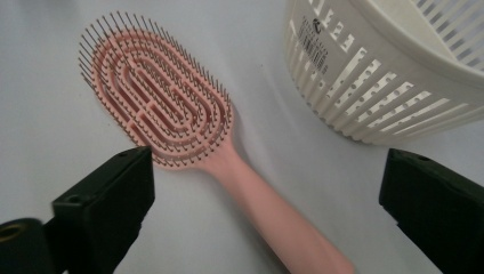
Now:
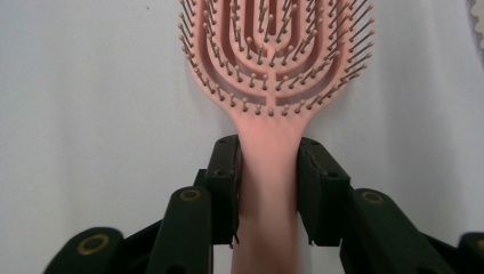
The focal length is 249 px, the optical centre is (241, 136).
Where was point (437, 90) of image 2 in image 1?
[294, 127]
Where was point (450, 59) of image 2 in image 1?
[295, 108]
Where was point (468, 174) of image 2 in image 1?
[326, 171]
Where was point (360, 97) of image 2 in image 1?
[249, 142]
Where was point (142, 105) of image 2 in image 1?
hidden
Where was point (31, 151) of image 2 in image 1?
hidden
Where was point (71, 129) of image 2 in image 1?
hidden
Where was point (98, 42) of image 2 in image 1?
[78, 148]
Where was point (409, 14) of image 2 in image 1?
[265, 89]
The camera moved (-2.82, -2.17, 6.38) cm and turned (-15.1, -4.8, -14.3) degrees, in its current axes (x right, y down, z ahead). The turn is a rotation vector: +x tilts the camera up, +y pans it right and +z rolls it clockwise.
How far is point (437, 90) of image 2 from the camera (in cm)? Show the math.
Same point in image 1: (294, 127)
Lens distortion: small
Corrected for the turn = (294, 127) rotated by (15.1, 4.8, 14.3) degrees = (328, 76)
Parallax in x = 328 - 437 = -109 px
Pixels from centre = 328 - 241 = 87 px
Depth = (focal length * move right - pixels from centre * move ahead) / parallax = (249 * (-2.82) - 87 * 6.38) / (-109) = (-702.18 - 555.06) / (-109) = -1257.24 / (-109) = 11.5 cm
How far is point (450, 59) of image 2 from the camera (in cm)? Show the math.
Same point in image 1: (295, 108)
Lens distortion: small
Corrected for the turn = (295, 108) rotated by (15.1, 4.8, 14.3) degrees = (336, 56)
Parallax in x = 336 - 450 = -114 px
Pixels from centre = 336 - 241 = 95 px
Depth = (focal length * move right - pixels from centre * move ahead) / parallax = (249 * (-2.82) - 95 * 6.38) / (-114) = (-702.18 - 606.1) / (-114) = -1308.28 / (-114) = 11.5 cm
